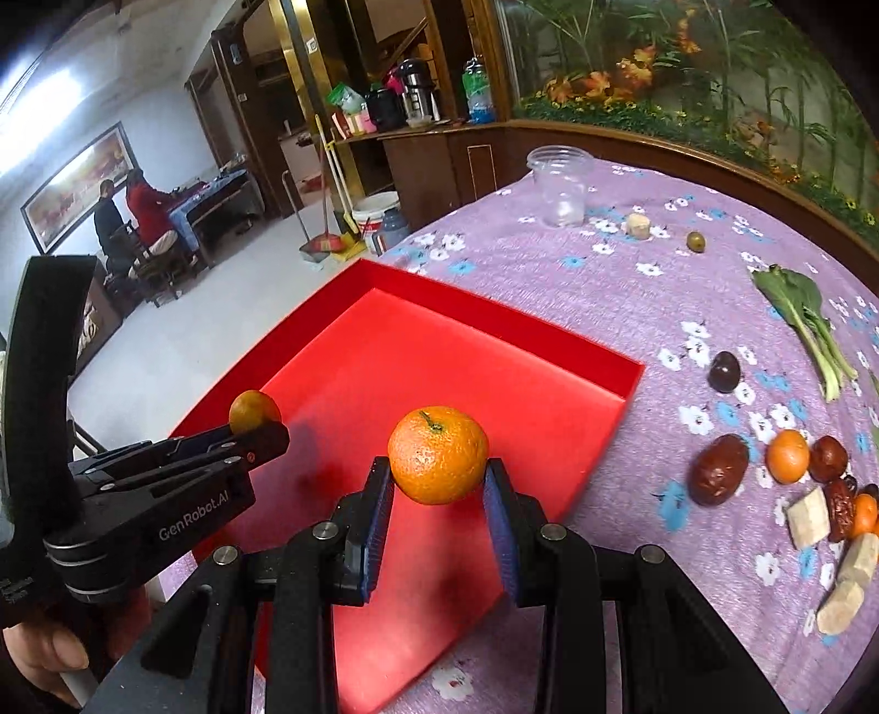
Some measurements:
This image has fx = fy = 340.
- Seen from the camera, which is farther off, the red tray or the orange @ x=438, y=450? Answer in a sentence.
- Between the red tray and the orange @ x=438, y=450, the more distant from the lens is the red tray.
- Looking at the orange @ x=438, y=450, how wide is it? Answer in a sentence.
- The real-world width of the orange @ x=438, y=450 is close to 1.3 in.
